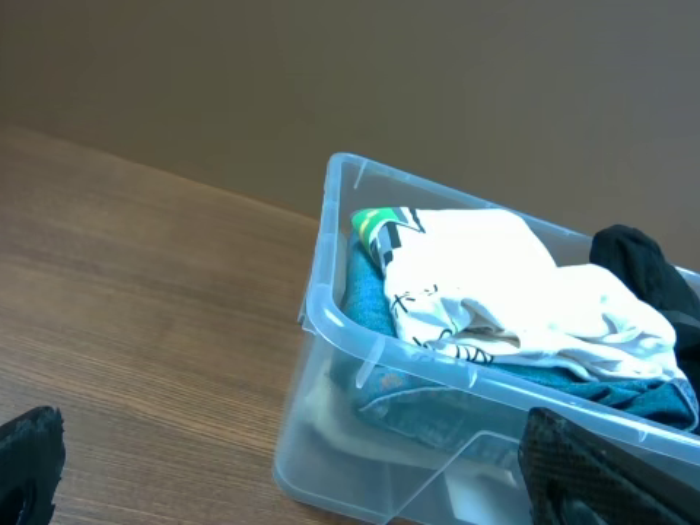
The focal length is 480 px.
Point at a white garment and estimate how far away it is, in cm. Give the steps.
Location: (487, 304)
Edges: (384, 269), (659, 313)
Apparent span = √((659 − 384)² + (313 − 269)²) = 278 px
True span ≈ 14.8 cm
Depth = focal length × true span / apparent span = 480 × 14.8 / 278 = 25.6 cm
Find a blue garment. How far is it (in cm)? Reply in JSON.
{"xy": [400, 401], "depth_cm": 21.7}
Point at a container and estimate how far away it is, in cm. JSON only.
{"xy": [350, 468], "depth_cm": 25.3}
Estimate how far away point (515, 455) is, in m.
0.231
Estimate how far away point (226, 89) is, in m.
0.559
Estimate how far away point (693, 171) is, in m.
0.559
